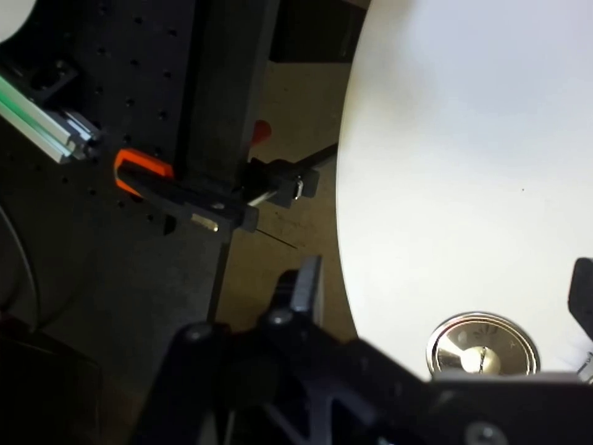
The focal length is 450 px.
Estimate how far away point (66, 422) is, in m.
1.910
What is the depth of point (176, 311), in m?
0.378
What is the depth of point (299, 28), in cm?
33.4
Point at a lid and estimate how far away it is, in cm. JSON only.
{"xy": [501, 336], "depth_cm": 41.2}
